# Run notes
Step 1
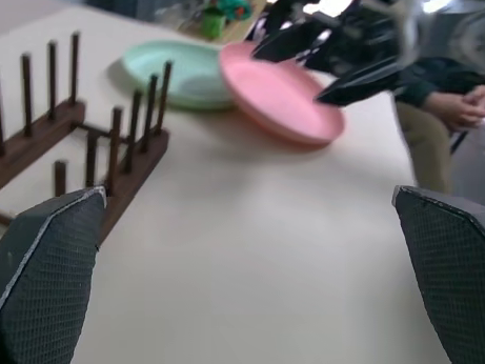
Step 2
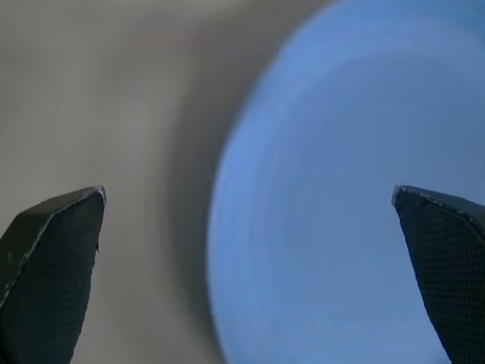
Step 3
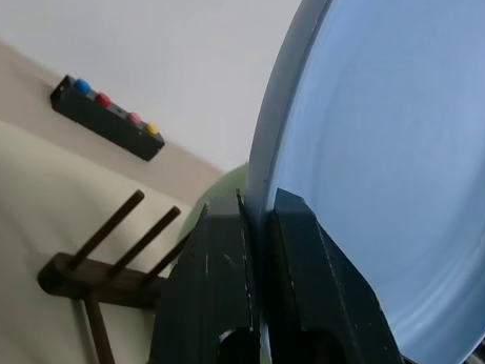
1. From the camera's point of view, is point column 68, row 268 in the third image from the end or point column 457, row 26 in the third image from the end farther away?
Point column 457, row 26 in the third image from the end
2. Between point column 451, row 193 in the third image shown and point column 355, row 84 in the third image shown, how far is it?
About 97 mm
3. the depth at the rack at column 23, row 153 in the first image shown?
About 340 mm
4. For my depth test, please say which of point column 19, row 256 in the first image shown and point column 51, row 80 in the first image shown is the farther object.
Point column 51, row 80 in the first image shown
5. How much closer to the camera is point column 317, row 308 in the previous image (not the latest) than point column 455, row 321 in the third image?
41 mm
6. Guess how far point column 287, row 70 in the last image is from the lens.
About 82 mm
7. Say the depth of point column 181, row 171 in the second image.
About 148 mm
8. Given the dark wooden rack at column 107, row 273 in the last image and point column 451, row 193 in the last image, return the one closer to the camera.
Point column 451, row 193 in the last image
